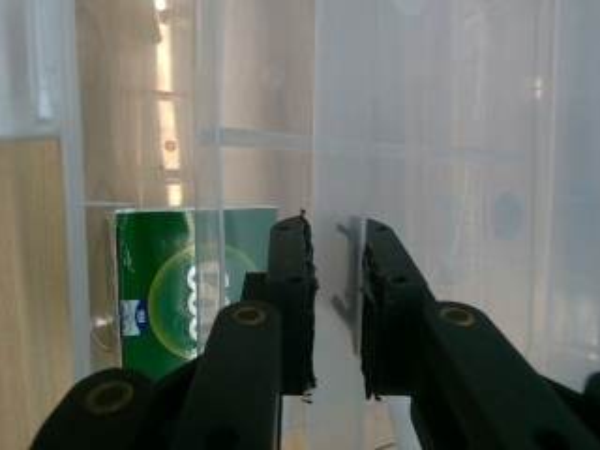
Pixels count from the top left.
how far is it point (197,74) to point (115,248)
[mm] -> Around 136 mm, point to point.
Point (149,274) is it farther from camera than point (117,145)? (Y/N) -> N
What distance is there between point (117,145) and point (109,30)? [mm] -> Straight line: 66 mm.
